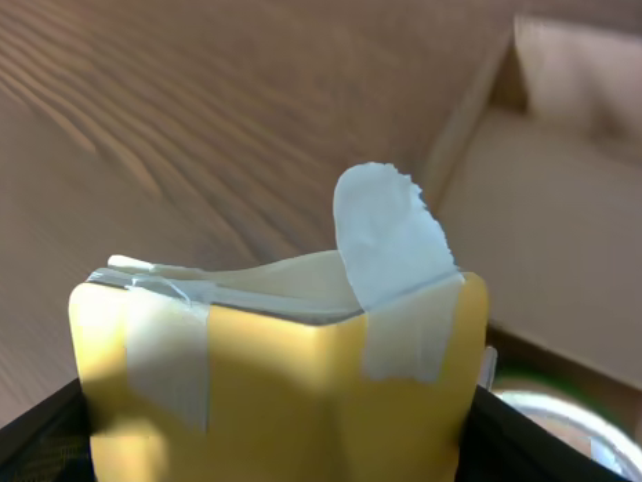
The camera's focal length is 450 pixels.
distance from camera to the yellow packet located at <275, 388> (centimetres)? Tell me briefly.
7.5 centimetres from the camera.

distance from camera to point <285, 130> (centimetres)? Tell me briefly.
26.5 centimetres from the camera.

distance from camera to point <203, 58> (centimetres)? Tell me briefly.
28.1 centimetres from the camera.

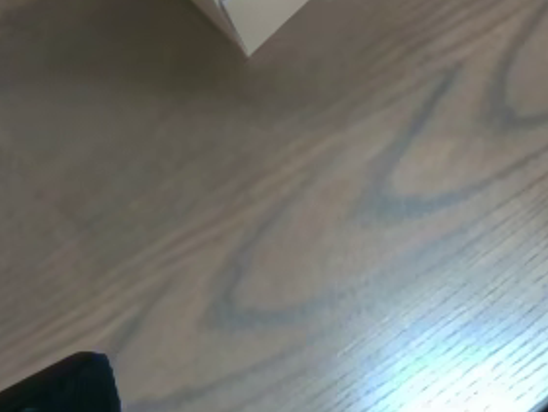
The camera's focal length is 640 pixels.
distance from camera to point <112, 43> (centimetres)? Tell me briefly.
40.7 centimetres from the camera.

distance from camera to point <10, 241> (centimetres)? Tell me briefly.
40.8 centimetres from the camera.

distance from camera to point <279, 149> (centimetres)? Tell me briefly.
39.2 centimetres from the camera.

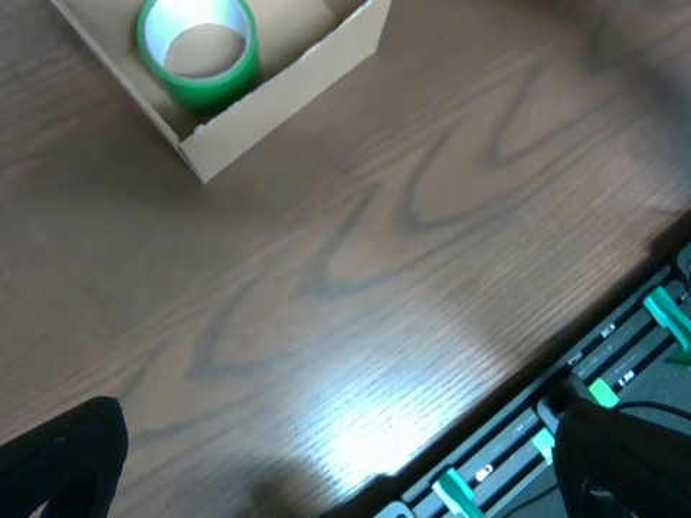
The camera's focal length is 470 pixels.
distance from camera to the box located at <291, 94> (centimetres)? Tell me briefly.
35.6 centimetres from the camera.

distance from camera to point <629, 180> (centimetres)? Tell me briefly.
42.7 centimetres from the camera.

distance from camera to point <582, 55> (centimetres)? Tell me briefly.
43.6 centimetres from the camera.

